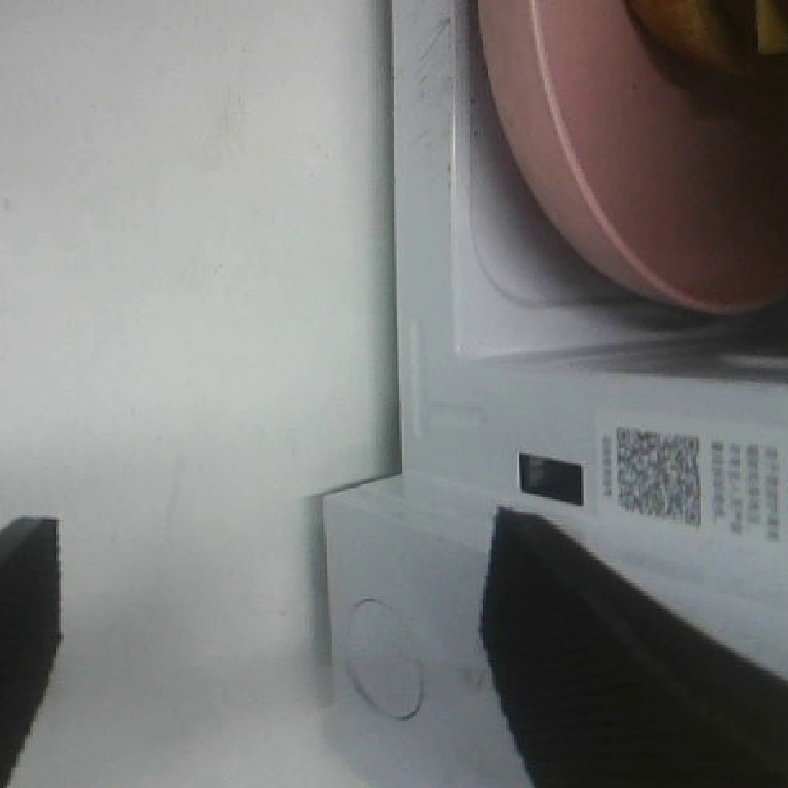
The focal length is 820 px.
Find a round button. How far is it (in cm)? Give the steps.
Location: (384, 668)
Endpoints: (384, 604), (384, 713)
Apparent span = 713 - 604 = 109 px
True span: about 3.4 cm
Distance = focal length * true span / apparent span = 820 * 3.4 / 109 = 25.6 cm
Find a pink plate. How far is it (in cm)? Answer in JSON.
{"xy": [659, 163], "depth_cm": 29.6}
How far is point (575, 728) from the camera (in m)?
0.093
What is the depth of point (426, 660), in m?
0.236
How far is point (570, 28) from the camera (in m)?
0.275
